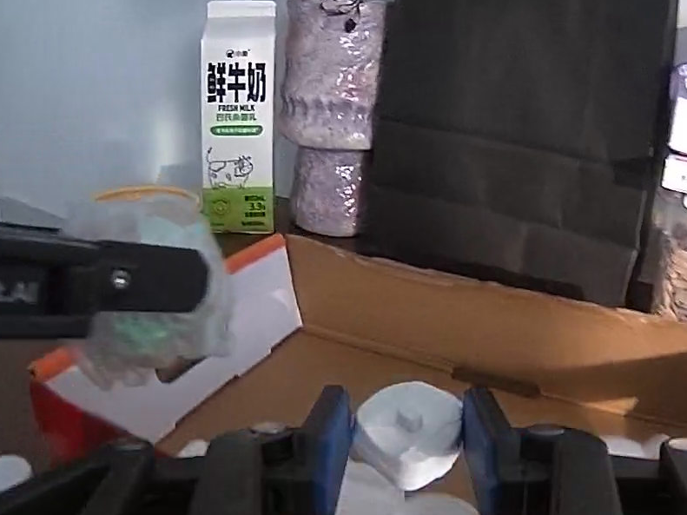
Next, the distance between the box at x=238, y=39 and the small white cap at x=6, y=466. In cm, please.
About 44.4 cm.
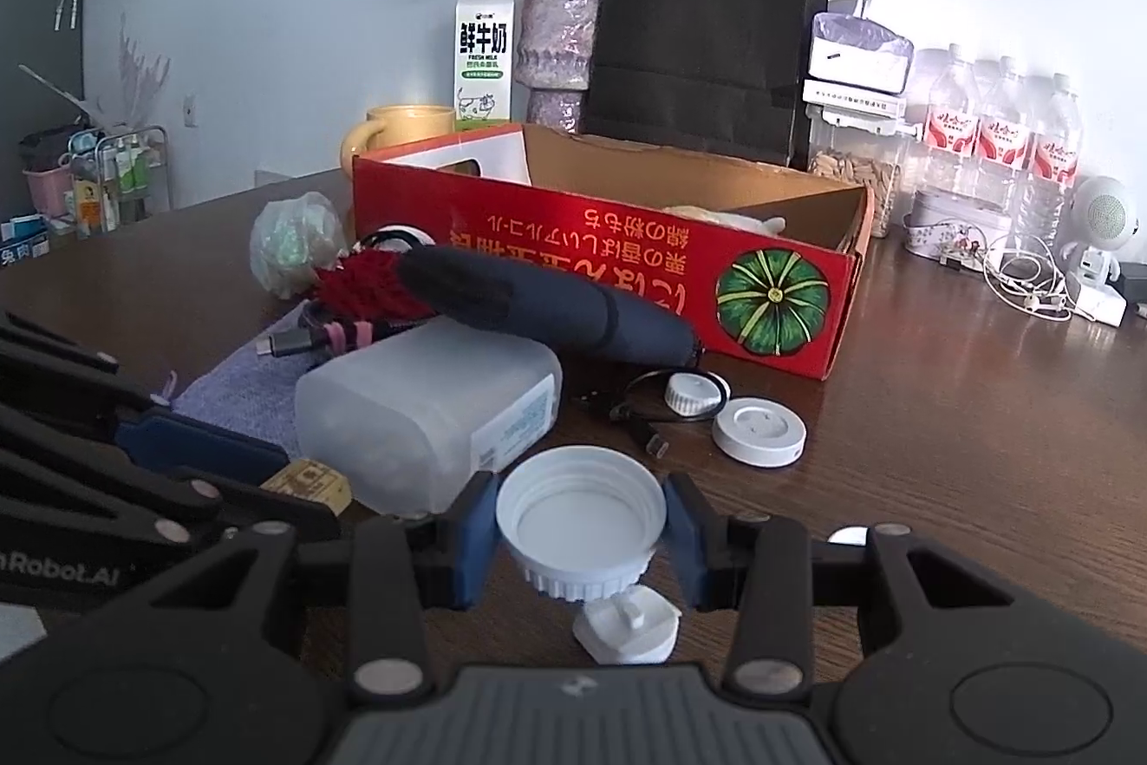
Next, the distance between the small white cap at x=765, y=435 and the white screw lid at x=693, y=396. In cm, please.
About 3.9 cm.
